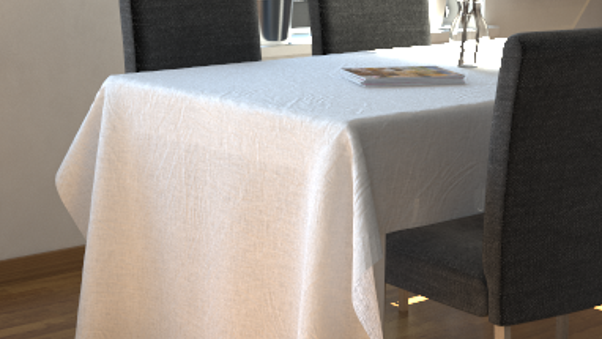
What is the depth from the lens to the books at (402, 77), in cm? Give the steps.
Opposite edges: (346, 77), (463, 75)
Actual span across the view ≈ 30.2 cm
Span in pixels = √((463 - 346)² + (77 - 75)²) = 117 px
Focal length ≈ 1400 px
Depth = focal length · actual span / span in pixels = 1400 · 30.2 / 117 = 361.4 cm
